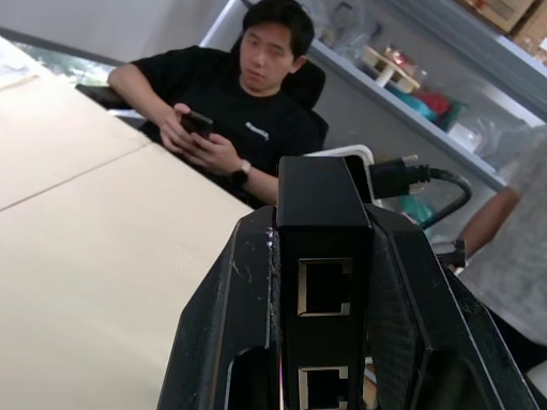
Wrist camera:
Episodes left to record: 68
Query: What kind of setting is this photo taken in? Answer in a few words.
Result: An indoor workspace with storage shelves
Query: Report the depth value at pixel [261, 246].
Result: about 2.9 inches
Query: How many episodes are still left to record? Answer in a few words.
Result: 68 episodes
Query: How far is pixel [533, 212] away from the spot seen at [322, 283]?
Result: about 42.1 inches
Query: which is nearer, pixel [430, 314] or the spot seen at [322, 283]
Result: pixel [430, 314]
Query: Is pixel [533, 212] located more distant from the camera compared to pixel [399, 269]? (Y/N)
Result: Y
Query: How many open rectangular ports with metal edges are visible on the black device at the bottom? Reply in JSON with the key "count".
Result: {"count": 2}
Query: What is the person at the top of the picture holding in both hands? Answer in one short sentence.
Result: The person is holding a dark smartphone.
